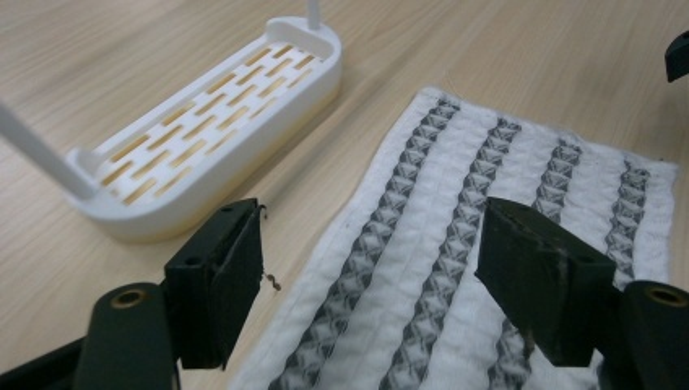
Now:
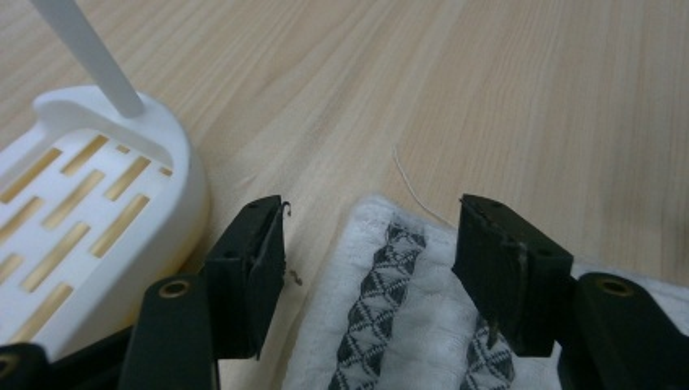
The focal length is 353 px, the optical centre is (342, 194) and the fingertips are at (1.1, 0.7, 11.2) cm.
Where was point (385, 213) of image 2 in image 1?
[438, 94]
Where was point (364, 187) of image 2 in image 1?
[427, 85]
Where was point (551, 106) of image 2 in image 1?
[554, 61]
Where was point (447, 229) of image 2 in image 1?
[474, 106]
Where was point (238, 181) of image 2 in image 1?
[355, 77]
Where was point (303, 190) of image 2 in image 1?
[392, 84]
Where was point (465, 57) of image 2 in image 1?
[499, 31]
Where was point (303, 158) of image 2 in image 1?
[393, 71]
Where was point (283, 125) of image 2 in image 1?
[383, 55]
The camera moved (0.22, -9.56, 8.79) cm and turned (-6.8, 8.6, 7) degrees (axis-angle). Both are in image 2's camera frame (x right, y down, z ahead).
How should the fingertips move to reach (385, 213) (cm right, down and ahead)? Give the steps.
Same point in image 1: (438, 94)
Lens distortion: small
Corrected for the turn = (438, 94) rotated by (6.8, -8.6, -7) degrees = (370, 42)
Disparity in y = 42 − 213 = -171 px
Pixels from centre = 42 − 194 = -152 px
Depth = (focal length × move down − pixels from centre × move ahead) / disparity = (353 × (-9.56) − (-152) × 8.79) / (-171) = (-3374.68 − (-1336.08)) / (-171) = -2038.6 / (-171) = 11.9 cm
Right of the camera = (x − centre x) × depth / focal length = (385 − 342) × 11.9 / 353 = 1.4 cm
Down from the camera = (y − centre y) × depth / focal length = (213 − 194) × 11.9 / 353 = 0.6 cm
From the fingertips = (right, down, depth) − fingertips = (1.4, 0.6, 11.9) − (1.1, 0.7, 11.2) = (0.3, -0.1, 0.7) cm
Between the fingers? maybe
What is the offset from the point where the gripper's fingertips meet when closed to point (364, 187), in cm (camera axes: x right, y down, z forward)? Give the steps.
Same point in image 1: (427, 85)
Lens distortion: small
Corrected for the turn = (427, 85) rotated by (6.8, -8.6, -7) degrees = (358, 33)
Disparity in y = 33 − 187 = -154 px
Pixels from centre = 33 − 194 = -161 px
Depth = (focal length × move down − pixels from centre × move ahead) / disparity = (353 × (-9.56) − (-161) × 8.79) / (-154) = (-3374.68 − (-1415.19)) / (-154) = -1959.49 / (-154) = 12.7 cm
Right of the camera = (x − centre x) × depth / focal length = (364 − 342) × 12.7 / 353 = 0.8 cm
Down from the camera = (y − centre y) × depth / focal length = (187 − 194) × 12.7 / 353 = -0.3 cm
From the fingertips = (right, down, depth) − fingertips = (0.8, -0.3, 12.7) − (1.1, 0.7, 11.2) = (-0.3, -1.0, 1.5) cm
Between the fingers? no
